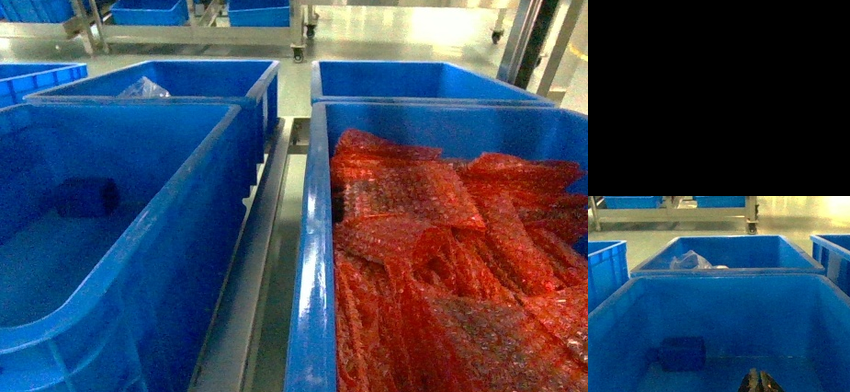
From this vantage point, how far off is the small dark blue block located at column 681, row 353? Report lengths in metres. Number only.
Answer: 0.491
Work out how far the spot at column 793, row 251 is from the camera's viewpoint. Report lengths in metres. Number only.
Answer: 0.731
how far is it the small dark blue block located at column 681, row 353 to the spot at column 613, row 263
Report lengths in metres. Number only.
Answer: 0.493
